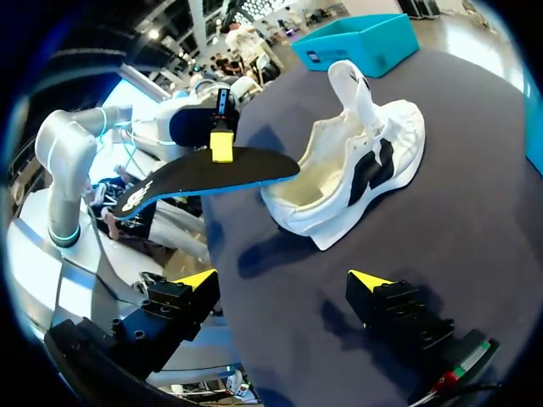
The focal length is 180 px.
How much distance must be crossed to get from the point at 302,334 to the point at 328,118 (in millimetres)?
431

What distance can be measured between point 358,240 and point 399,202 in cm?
8.0

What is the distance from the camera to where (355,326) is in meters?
0.177

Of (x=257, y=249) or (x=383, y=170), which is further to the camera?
(x=257, y=249)

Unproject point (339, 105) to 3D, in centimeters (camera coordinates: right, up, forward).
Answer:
(13.7, 25.0, 36.7)

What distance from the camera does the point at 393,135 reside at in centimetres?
19.0

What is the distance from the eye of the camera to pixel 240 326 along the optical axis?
27.6cm

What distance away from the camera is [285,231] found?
31.1 cm

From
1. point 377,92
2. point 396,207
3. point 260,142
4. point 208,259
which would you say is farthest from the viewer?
point 208,259

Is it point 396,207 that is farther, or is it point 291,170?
point 396,207

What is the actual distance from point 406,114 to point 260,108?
58.2 centimetres

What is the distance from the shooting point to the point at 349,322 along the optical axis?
185 mm

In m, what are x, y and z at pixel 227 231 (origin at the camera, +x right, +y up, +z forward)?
(-0.134, -0.054, 0.413)

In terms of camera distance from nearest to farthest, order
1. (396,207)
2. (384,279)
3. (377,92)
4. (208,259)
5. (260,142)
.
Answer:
(384,279)
(396,207)
(377,92)
(260,142)
(208,259)

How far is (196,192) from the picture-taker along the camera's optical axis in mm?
143

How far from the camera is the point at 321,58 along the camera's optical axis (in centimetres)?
42.4

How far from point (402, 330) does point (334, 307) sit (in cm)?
18.4

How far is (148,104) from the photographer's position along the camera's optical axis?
362.9 cm

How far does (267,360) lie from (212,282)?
0.246 meters

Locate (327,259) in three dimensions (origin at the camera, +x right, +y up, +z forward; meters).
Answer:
(0.064, -0.073, 0.244)

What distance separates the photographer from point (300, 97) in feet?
1.613

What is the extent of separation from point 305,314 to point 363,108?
0.872ft

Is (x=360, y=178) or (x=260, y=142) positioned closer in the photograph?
(x=360, y=178)
